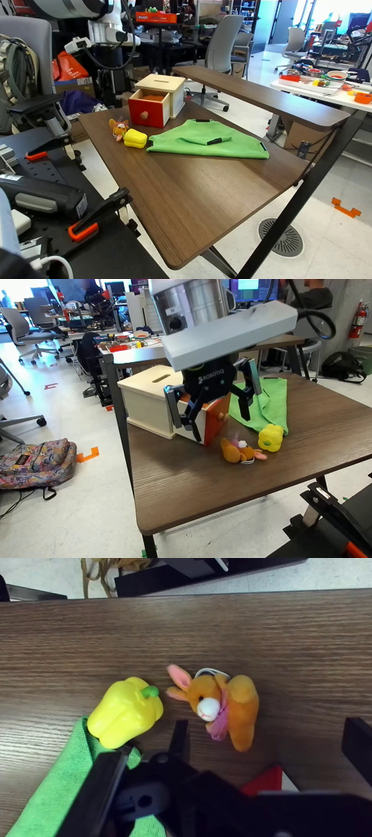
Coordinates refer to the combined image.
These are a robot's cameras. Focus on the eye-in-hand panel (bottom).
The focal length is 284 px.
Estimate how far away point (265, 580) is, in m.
0.829
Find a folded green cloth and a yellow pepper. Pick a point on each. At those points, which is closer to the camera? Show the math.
Folded green cloth: at (49, 798), depth ~ 30.1 cm
Yellow pepper: at (123, 713), depth ~ 23.0 cm
Comparison: 23.0 < 30.1
Closer: yellow pepper
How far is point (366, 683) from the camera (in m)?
0.218
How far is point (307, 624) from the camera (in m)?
0.218
